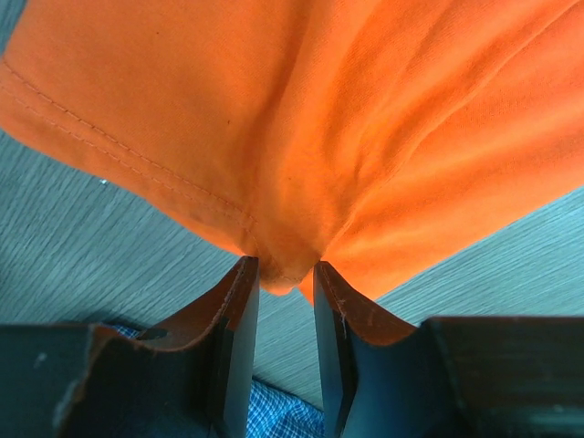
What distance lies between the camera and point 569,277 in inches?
7.55

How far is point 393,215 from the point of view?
0.477 feet

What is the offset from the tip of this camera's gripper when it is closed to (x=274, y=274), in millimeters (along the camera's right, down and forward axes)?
(-5, 4, 4)

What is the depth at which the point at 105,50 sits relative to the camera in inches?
4.21

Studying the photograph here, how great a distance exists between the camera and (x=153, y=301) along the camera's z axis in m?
0.201

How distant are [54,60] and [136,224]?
73mm

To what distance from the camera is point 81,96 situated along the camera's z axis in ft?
0.378

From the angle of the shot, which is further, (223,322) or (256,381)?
(256,381)

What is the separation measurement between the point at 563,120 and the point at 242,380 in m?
0.133

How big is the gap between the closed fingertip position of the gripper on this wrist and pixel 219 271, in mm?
49

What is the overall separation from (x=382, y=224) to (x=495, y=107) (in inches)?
2.27

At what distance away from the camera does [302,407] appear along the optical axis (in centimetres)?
29.8

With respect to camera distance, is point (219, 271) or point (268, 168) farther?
point (219, 271)

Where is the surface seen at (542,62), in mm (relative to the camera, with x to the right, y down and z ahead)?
(77, -49, 110)

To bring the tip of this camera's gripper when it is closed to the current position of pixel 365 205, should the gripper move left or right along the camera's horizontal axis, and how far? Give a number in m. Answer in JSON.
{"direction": "right", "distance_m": 0.032}

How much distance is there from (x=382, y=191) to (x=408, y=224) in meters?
0.019

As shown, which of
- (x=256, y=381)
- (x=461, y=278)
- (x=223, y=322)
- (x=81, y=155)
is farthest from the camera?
(x=256, y=381)

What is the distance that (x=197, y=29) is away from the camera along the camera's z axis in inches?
4.11

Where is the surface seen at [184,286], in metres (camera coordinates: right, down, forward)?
(-0.058, 0.035, 0.192)

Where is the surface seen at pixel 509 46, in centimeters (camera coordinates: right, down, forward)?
(6.4, -5.1, 10.4)

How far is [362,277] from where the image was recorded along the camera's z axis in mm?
169

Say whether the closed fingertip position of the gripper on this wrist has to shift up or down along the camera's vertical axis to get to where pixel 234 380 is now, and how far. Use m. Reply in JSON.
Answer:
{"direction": "down", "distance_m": 0.020}

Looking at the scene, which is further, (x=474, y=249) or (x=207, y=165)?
(x=474, y=249)

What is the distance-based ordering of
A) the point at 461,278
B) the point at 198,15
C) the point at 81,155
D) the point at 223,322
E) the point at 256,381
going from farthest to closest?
the point at 256,381 > the point at 461,278 > the point at 81,155 > the point at 198,15 > the point at 223,322

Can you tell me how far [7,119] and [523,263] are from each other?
229 millimetres

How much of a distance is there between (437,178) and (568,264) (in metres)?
0.107

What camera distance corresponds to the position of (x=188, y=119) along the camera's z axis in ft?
0.408
